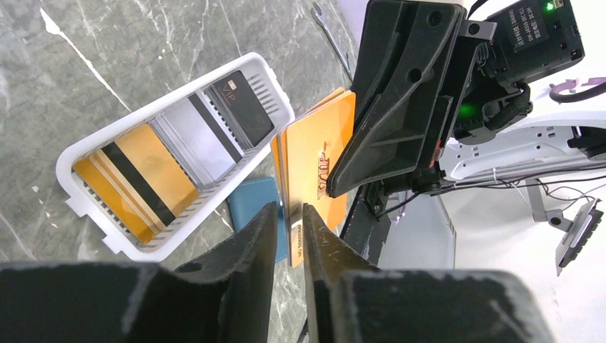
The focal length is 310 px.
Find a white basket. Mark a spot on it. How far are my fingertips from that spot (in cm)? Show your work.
Where the fingertips would meet: at (289, 209), depth ≈ 14.9 cm
White basket: at (85, 203), depth ≈ 21.1 cm
Ahead = object depth − fingertip depth = 21.1 − 14.9 = 6.2 cm
Right of the fingertips ≈ -14.4 cm
Down from the fingertips ≈ 0.3 cm
Total distance = √(ahead² + right² + down²) = √(6.2² + (-14.4)² + 0.3²) = 15.7 cm
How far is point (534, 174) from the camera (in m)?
0.800
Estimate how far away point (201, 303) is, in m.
0.047
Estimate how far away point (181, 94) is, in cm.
28.4
